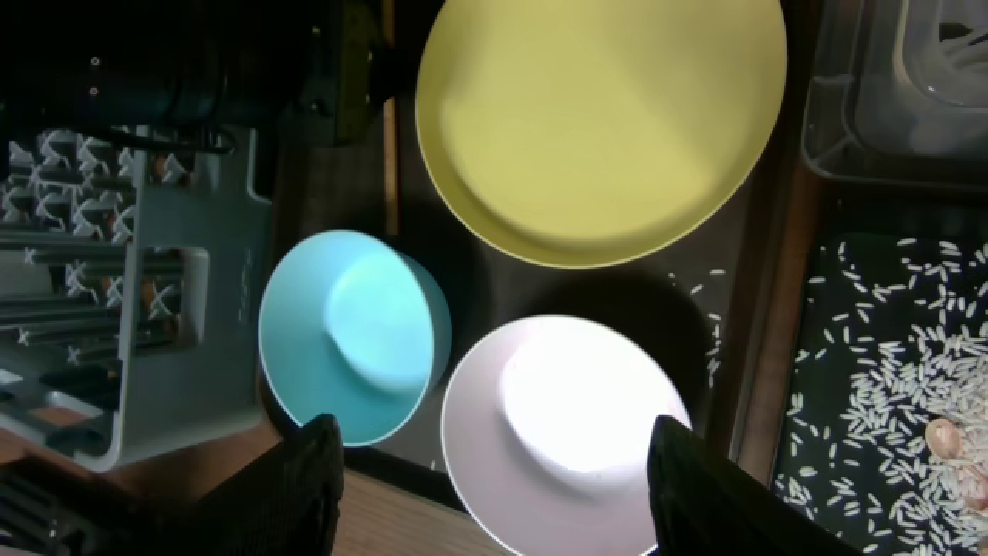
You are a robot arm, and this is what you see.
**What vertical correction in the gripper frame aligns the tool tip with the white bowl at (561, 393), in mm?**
100 millimetres down

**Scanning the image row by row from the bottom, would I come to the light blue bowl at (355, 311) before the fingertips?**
no

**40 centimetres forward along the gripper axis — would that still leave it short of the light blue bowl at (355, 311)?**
no

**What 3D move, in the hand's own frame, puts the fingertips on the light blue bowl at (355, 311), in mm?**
89 millimetres left, 86 millimetres down and 216 millimetres forward

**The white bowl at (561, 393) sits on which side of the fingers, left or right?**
right

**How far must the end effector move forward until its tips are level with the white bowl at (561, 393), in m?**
0.150 metres

